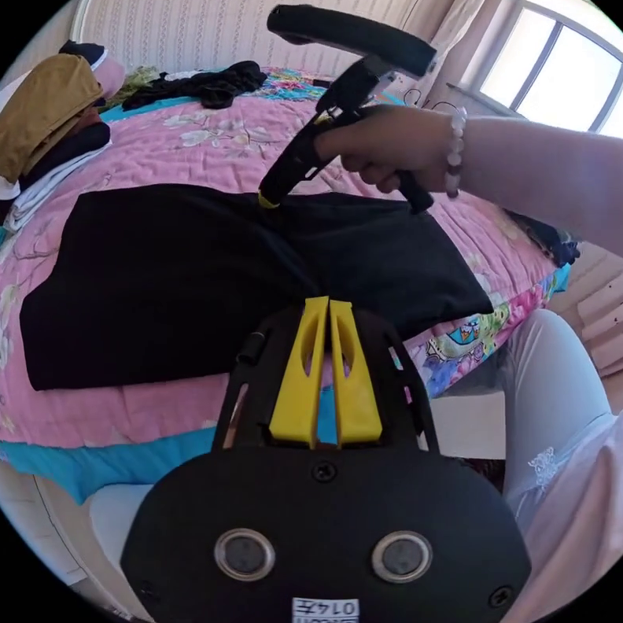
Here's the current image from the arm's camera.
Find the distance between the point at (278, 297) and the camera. 23.3 centimetres.
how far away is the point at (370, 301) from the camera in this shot 25.1 centimetres.
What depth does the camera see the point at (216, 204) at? 26.3 centimetres.
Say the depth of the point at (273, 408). 7.0 centimetres.
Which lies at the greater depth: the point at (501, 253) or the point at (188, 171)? The point at (501, 253).
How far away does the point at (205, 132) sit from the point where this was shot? 39.0 centimetres.
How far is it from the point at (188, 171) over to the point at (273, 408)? 42.4 centimetres.
